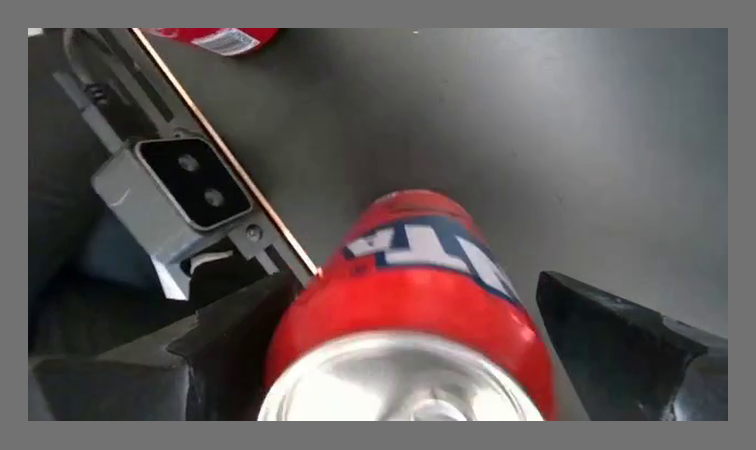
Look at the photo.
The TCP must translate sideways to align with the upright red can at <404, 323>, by 7 mm left.
